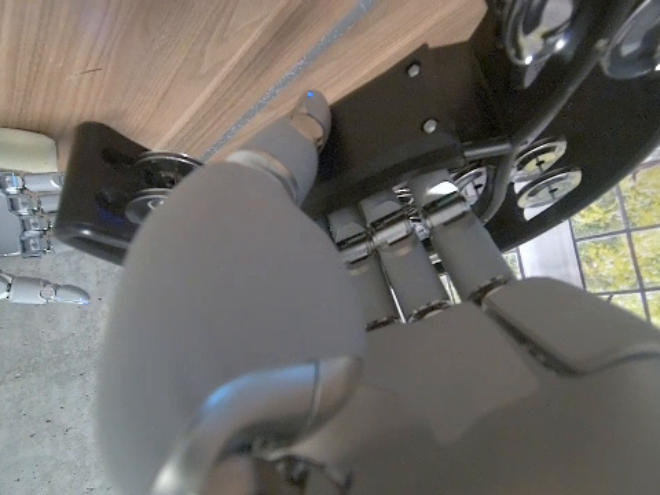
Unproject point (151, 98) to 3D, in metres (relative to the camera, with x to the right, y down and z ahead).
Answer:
(-0.218, -0.168, 0.384)

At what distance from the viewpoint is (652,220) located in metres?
0.35

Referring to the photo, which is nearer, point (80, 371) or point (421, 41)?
point (421, 41)

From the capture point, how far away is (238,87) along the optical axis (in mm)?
405

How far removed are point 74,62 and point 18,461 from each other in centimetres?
72.9

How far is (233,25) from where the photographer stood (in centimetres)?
31.4

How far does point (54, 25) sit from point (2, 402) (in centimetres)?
70.6

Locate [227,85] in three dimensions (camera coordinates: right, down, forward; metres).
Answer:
(-0.130, -0.189, 0.397)

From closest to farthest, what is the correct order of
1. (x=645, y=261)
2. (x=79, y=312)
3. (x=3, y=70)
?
(x=3, y=70), (x=645, y=261), (x=79, y=312)

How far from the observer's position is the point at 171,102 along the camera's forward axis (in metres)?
0.40

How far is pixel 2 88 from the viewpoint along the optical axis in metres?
0.32

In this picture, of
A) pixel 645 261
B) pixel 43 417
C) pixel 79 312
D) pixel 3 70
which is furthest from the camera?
pixel 79 312

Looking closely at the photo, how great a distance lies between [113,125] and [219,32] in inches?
8.06

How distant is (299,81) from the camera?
16.78 inches

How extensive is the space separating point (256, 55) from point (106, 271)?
2.302 feet

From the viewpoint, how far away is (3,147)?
1.213 ft

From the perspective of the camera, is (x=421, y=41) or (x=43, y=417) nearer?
(x=421, y=41)

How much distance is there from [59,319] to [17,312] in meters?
0.07

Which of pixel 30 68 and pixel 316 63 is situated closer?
pixel 30 68

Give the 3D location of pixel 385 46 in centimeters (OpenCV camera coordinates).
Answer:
(7.3, -24.1, 40.3)

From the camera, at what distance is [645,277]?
1.185ft

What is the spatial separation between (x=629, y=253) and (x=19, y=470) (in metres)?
1.08

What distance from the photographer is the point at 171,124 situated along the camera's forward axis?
44.2cm
